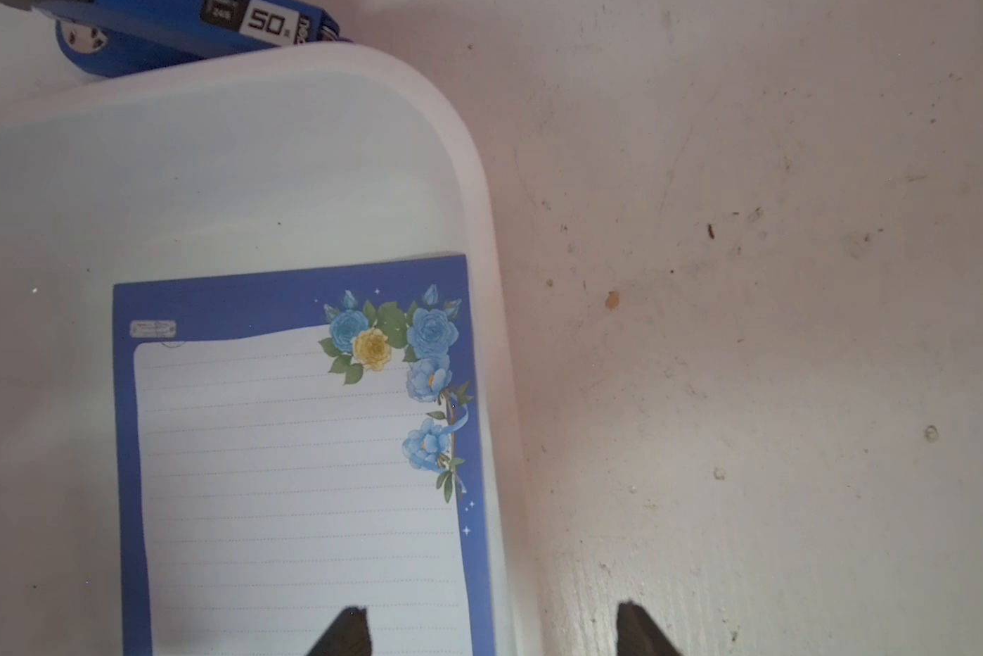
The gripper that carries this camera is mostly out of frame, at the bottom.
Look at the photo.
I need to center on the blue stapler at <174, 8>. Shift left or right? From what I can see, left.
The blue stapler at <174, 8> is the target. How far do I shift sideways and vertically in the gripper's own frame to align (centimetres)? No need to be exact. You'd move 13cm left and 12cm up.
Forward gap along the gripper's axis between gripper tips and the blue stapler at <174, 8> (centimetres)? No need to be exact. 15cm ahead.
